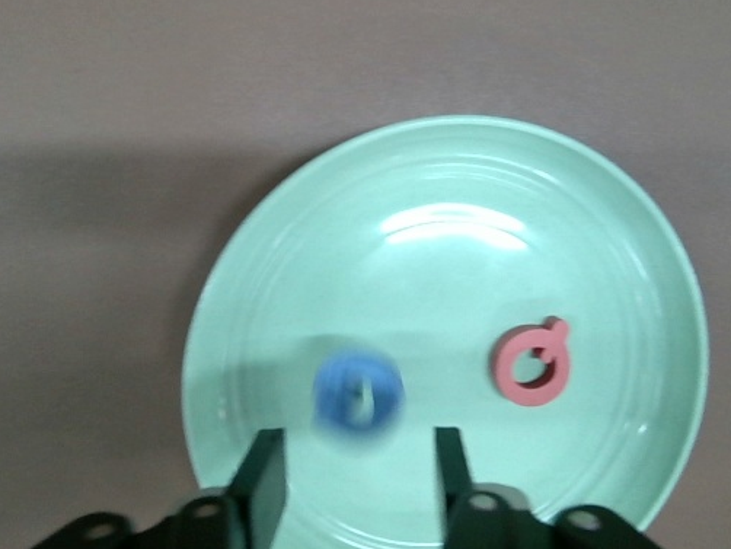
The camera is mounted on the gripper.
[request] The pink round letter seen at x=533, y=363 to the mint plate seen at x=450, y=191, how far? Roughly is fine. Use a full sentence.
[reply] A straight line from the pink round letter seen at x=533, y=363 to the mint plate seen at x=450, y=191 would be 8 cm long.
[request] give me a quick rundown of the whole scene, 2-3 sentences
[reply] A mint green plate sits on a plain greyish-brown surface, with a pink ring-shaped piece and a blurry round blue piece on or above it. Black gripper fingers come in from the bottom edge. There's a shadow on the surface to the left of the plate.
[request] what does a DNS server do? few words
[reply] Translates domain names into IP addresses
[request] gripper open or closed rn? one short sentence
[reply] The gripper is open.
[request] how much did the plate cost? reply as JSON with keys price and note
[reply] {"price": null, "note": "can't tell the price from a photo"}
